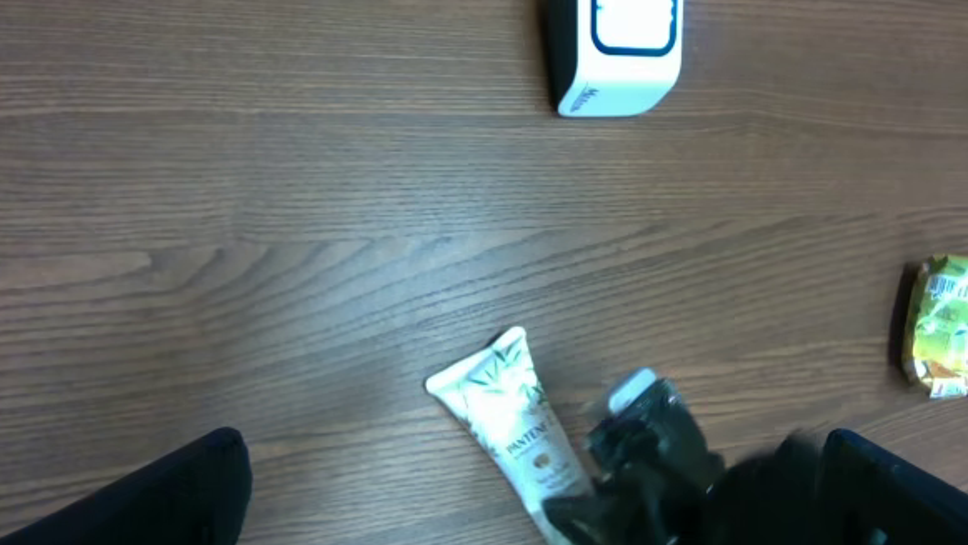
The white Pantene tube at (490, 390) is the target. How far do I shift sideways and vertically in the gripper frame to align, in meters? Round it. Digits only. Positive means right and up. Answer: [-0.02, -0.17]
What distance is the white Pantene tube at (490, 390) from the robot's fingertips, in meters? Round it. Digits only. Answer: 0.28
